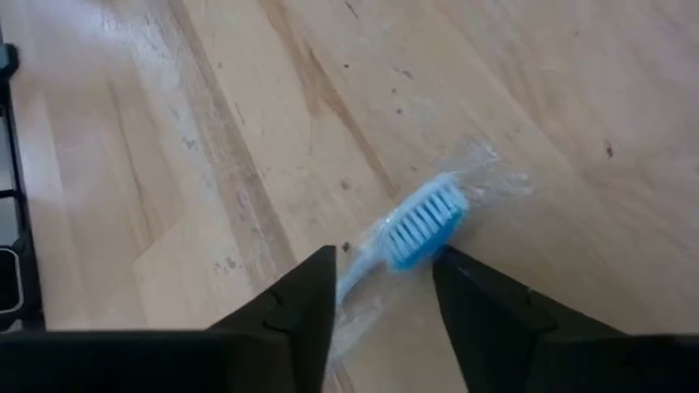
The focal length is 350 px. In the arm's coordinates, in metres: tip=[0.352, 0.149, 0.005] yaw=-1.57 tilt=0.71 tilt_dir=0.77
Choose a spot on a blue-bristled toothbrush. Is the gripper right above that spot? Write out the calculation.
Blue-bristled toothbrush: pixel (421, 223)
Spot straight below the gripper: (385, 258)
Offset right in the image ≈ 0.014 m
Offset up in the image ≈ 0.010 m
Image right, in the arm's axes = (cos(yaw), sin(yaw)) = (cos(-1.57), sin(-1.57)) = (0.001, -1.000)
Image up, in the arm's axes = (-sin(yaw), cos(yaw)) = (1.000, 0.001)
Move = offset right · image right + offset up · image up = 0.014 · (0.001, -1.000) + 0.010 · (1.000, 0.001) = (0.010, -0.014) m
Target = tip + move = (0.352, 0.149) + (0.010, -0.014) = (0.362, 0.135) m
Length of the move = √(0.010² + (-0.014)²) = 0.017 m
Lined up (within 0.02 m)? 0.017 < 0.02, so yes
